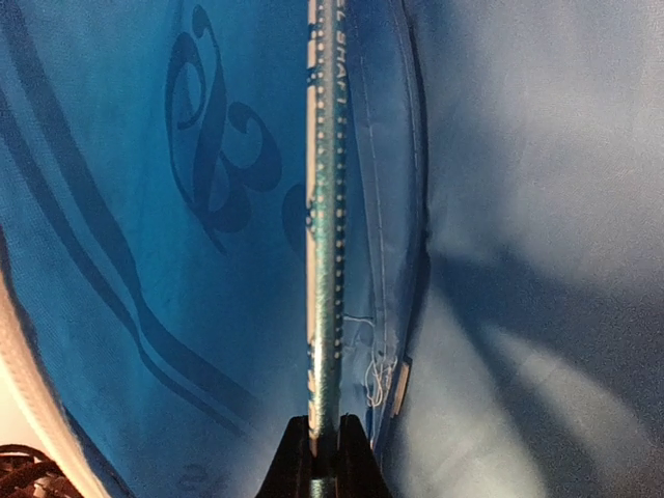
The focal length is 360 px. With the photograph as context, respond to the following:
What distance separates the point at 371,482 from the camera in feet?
0.199
